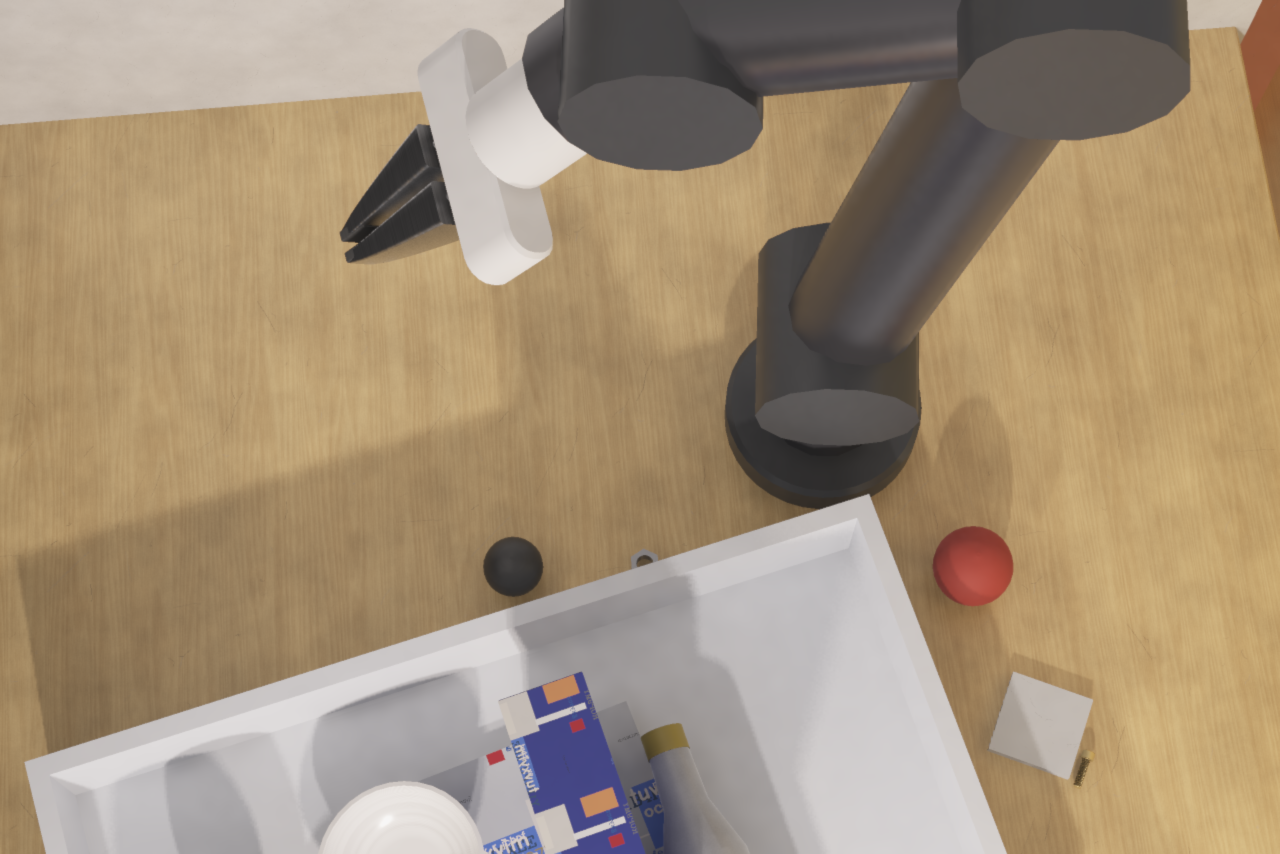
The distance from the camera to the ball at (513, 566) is 5.1 ft.
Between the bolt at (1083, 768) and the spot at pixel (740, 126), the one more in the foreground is the spot at pixel (740, 126).
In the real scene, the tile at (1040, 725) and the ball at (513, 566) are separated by 1.3 ft, point to point.
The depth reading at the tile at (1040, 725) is 5.1 ft.
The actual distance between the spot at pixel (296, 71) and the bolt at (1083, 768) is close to 2.6 ft.
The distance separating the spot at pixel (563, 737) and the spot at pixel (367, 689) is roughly 0.7 ft.
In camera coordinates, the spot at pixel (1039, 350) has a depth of 5.5 ft.
